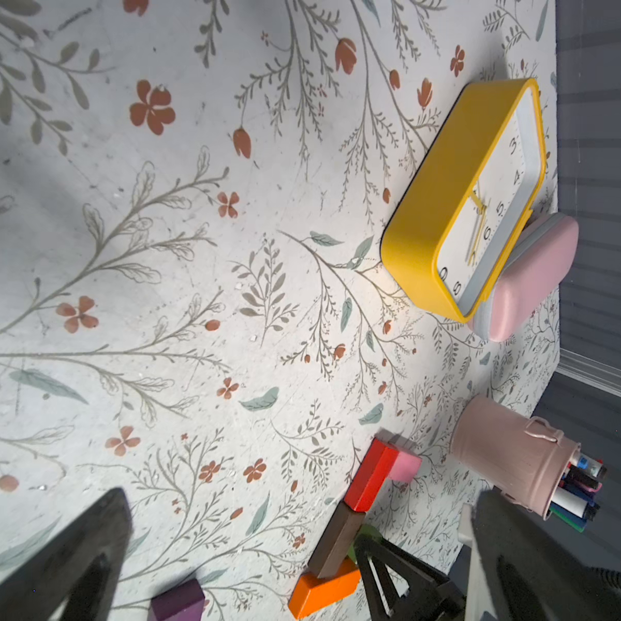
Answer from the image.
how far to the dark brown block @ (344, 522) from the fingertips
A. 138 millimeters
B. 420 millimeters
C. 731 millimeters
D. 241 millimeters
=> D
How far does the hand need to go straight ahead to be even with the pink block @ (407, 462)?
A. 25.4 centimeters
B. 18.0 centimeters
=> B
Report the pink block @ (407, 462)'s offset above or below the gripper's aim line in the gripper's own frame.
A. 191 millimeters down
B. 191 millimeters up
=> A
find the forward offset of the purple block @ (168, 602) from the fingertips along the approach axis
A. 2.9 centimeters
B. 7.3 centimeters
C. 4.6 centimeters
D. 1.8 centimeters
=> C
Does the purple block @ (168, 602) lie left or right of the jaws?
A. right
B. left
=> B
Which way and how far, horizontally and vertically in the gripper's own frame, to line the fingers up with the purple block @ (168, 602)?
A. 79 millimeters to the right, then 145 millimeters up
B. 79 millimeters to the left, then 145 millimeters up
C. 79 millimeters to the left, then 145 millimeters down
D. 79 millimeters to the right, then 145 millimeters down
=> C
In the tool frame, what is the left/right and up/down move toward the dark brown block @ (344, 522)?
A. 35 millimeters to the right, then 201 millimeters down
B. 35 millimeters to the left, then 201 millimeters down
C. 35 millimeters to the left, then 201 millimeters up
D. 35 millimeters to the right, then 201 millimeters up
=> A
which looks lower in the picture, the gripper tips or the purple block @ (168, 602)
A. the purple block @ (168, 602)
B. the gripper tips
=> A
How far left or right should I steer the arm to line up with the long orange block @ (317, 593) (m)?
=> 0.011 meters to the right
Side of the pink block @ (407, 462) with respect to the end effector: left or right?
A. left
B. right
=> B
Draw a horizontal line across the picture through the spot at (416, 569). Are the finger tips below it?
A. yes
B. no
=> B
